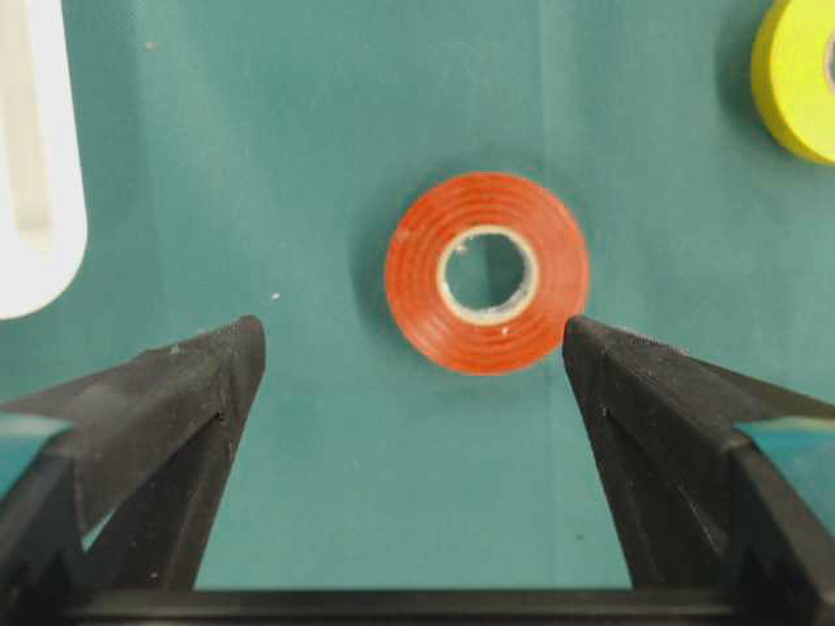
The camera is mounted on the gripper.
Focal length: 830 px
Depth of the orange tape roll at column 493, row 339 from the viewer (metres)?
0.305 metres
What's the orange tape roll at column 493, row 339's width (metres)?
0.074 metres
